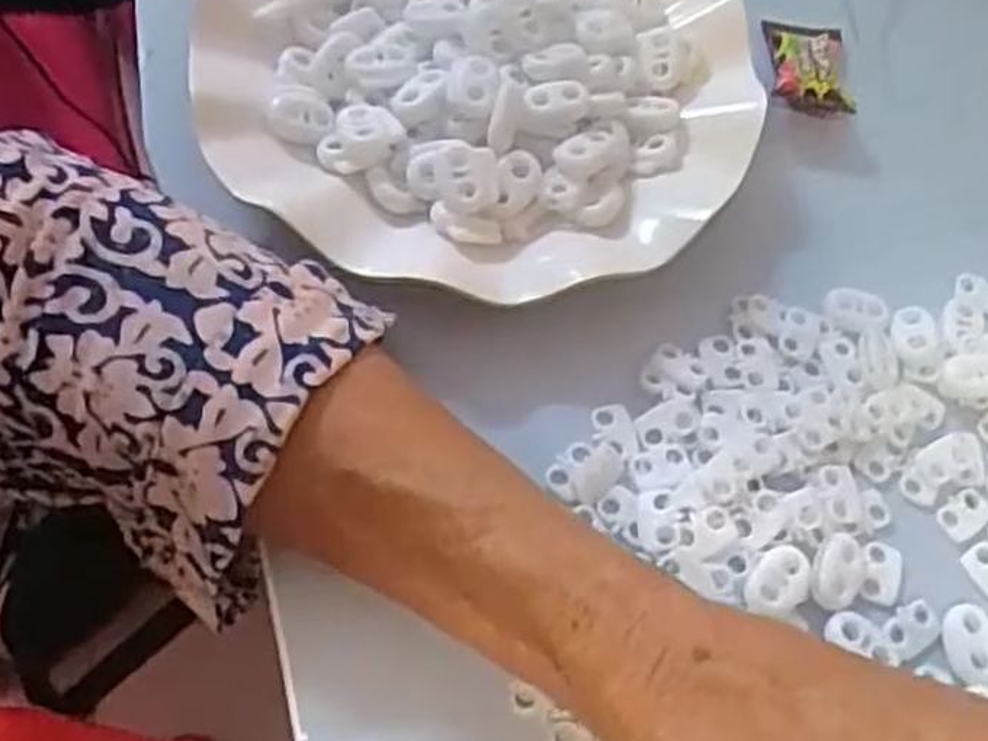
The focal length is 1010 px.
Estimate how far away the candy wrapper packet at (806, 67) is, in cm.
37.6
